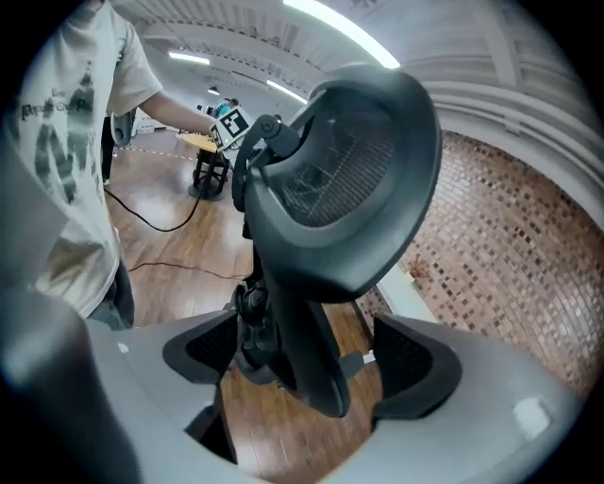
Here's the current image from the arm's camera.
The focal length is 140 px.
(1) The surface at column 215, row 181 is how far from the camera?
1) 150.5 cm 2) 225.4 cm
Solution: 2
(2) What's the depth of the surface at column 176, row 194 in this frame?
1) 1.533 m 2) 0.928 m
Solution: 1
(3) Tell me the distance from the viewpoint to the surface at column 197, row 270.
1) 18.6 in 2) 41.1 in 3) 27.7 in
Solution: 2
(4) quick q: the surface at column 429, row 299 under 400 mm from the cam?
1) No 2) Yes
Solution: 1
